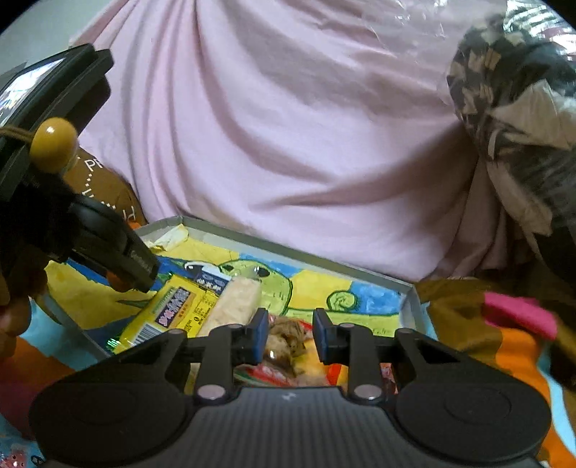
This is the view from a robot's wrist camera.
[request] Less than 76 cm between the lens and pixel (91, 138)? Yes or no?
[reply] Yes.
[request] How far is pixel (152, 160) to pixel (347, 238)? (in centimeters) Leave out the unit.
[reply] 33.8
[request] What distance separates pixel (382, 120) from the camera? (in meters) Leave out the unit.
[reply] 0.394
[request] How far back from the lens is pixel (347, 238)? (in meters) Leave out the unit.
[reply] 0.374
